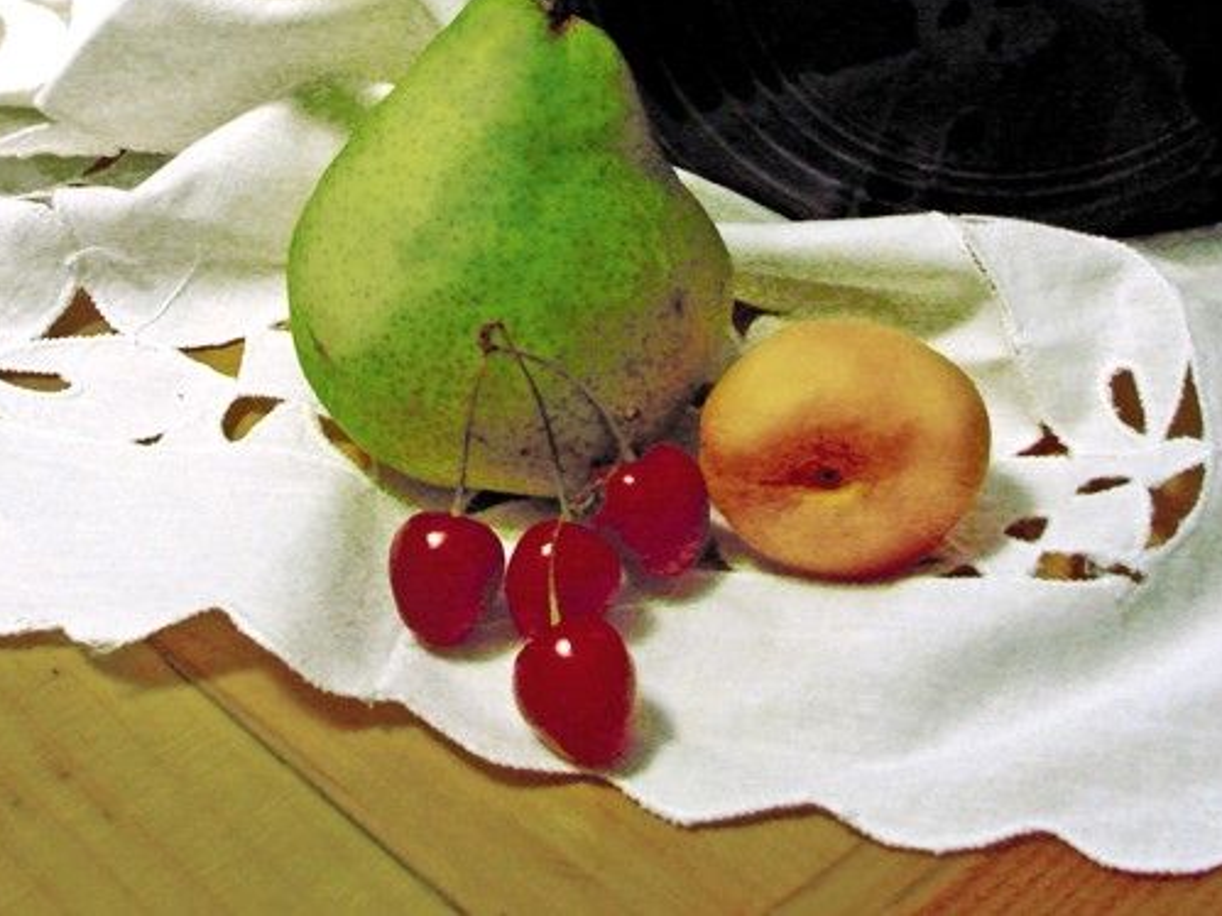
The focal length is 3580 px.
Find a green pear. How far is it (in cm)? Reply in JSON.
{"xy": [508, 255], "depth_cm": 62.3}
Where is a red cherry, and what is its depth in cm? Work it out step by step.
Location: (579, 689)
Endpoints: (559, 625), (601, 765)
Size in pixels = sqrt((601 - 559)^2 + (765 - 625)^2) = 146 px
True size ≈ 2.4 cm
Depth = focal length * true size / size in pixels = 3580 * 2.4 / 146 = 58.8 cm
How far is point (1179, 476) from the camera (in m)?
0.641
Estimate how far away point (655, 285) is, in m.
0.634
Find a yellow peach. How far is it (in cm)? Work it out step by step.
Location: (843, 446)
Endpoints: (699, 446), (988, 449)
Size in pixels = sqrt((988 - 699)^2 + (449 - 446)^2) = 289 px
True size ≈ 5.0 cm
Depth = focal length * true size / size in pixels = 3580 * 5.0 / 289 = 61.9 cm
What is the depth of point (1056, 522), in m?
0.631
